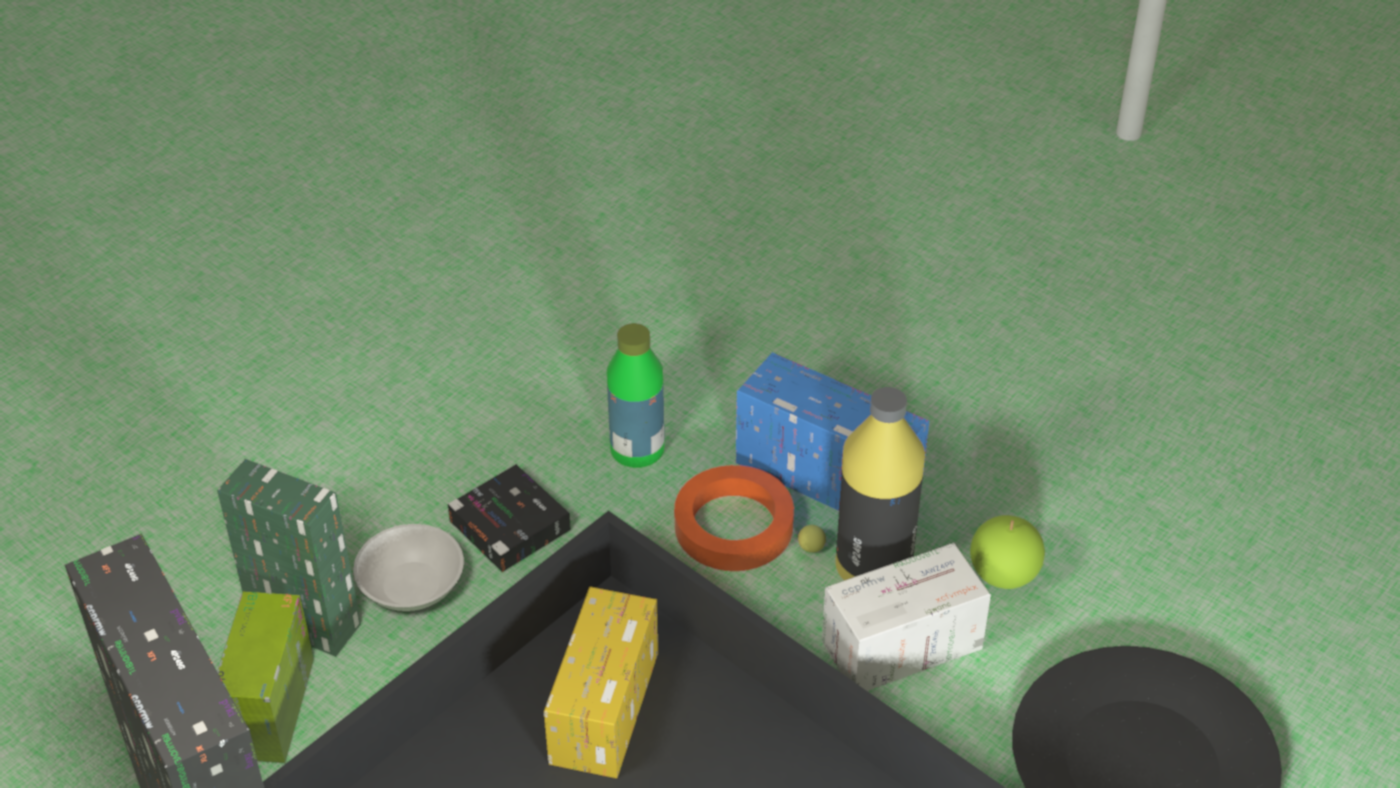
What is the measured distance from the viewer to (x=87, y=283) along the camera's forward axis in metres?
2.097

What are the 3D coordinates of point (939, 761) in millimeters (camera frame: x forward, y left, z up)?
(1590, -189, -290)

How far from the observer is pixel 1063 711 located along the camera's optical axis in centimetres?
169.5

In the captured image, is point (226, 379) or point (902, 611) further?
point (226, 379)

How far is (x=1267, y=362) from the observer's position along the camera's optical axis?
2011 mm

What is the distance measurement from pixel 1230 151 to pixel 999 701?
832 millimetres

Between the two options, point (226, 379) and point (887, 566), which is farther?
point (226, 379)

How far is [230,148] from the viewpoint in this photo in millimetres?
2260

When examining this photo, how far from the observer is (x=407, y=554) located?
1.821 meters

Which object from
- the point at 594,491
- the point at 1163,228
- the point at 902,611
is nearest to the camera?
the point at 902,611

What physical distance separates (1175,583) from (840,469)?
317 mm

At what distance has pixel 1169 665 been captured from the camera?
1720 millimetres

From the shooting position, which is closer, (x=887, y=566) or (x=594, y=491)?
(x=887, y=566)

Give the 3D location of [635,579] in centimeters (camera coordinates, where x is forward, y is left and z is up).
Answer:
(178.1, 5.7, -16.4)

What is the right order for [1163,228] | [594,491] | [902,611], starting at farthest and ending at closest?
[1163,228] → [594,491] → [902,611]

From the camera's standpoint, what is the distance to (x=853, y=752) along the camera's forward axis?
1.673 m

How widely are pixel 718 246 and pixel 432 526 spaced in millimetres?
498

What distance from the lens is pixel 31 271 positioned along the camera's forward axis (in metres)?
2.111

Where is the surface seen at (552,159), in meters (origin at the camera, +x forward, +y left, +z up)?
(2.246, 0.164, 0.262)

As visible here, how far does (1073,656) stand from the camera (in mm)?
1723

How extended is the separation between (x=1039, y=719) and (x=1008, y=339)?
482 mm

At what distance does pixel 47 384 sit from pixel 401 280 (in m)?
0.368

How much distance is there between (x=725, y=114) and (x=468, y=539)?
0.691m
